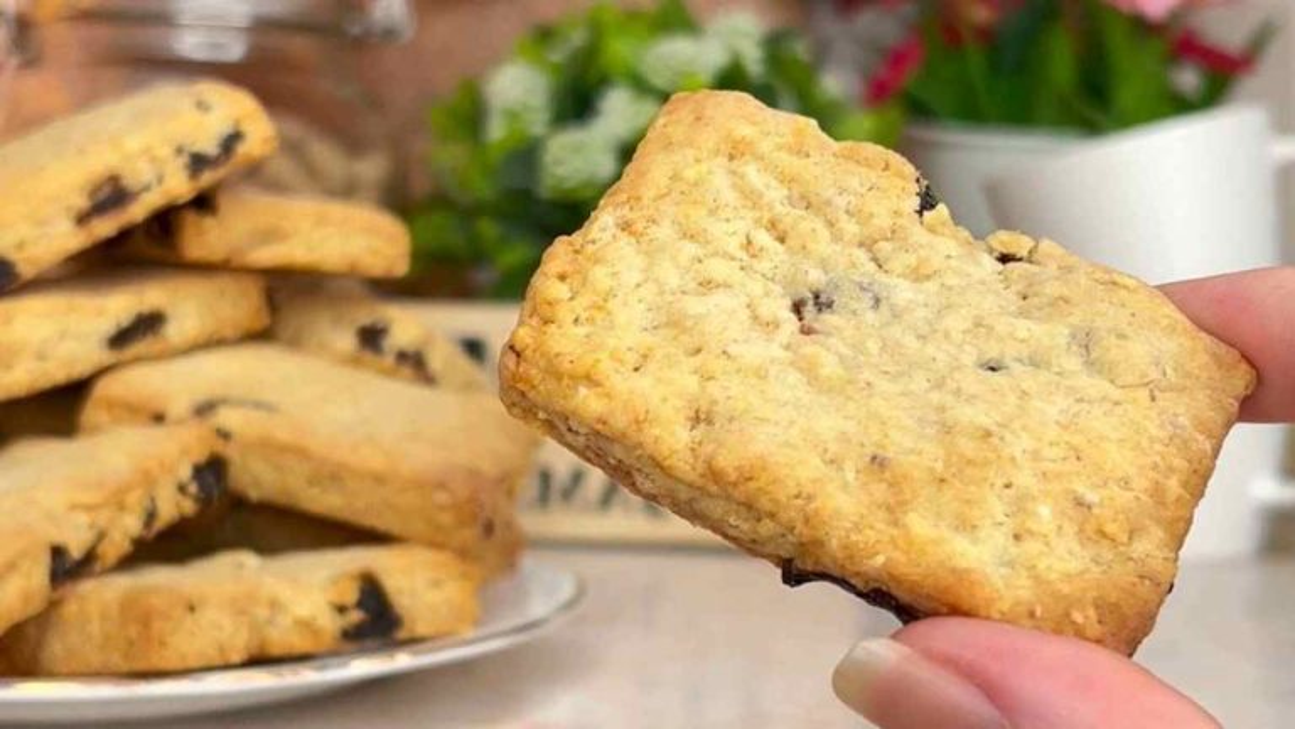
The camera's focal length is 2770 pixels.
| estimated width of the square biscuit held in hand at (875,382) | 0.037 metres |
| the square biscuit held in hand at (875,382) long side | 0.063 metres |
